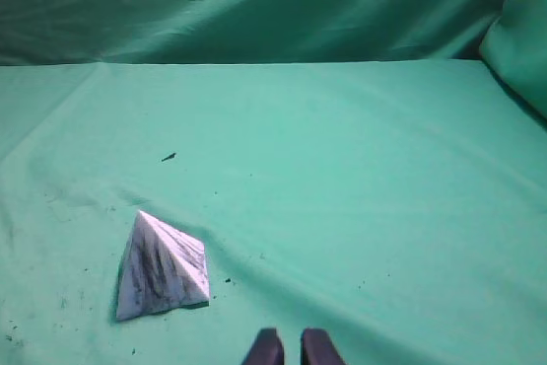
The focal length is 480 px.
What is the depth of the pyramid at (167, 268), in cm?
31.4
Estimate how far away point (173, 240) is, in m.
0.32
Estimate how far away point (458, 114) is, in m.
0.54
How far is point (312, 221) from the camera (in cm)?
38.7
